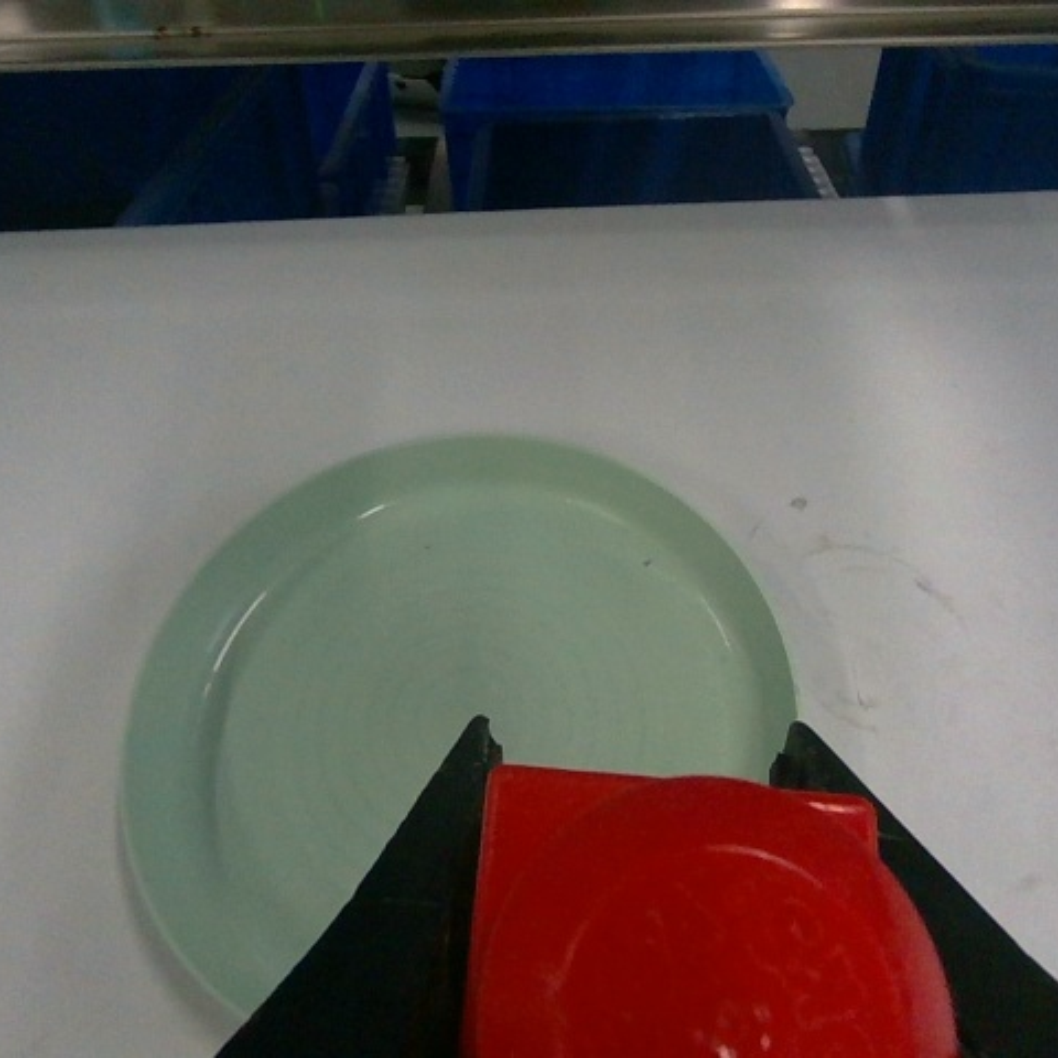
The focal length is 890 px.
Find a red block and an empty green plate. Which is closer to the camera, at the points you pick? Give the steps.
Red block: pixel (684, 915), depth ~ 5.8 cm
Empty green plate: pixel (463, 662), depth ~ 26.7 cm
Comparison: 5.8 < 26.7
Closer to the camera: red block
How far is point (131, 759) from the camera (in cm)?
24.0
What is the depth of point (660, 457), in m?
0.32
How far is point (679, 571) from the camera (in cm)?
28.2
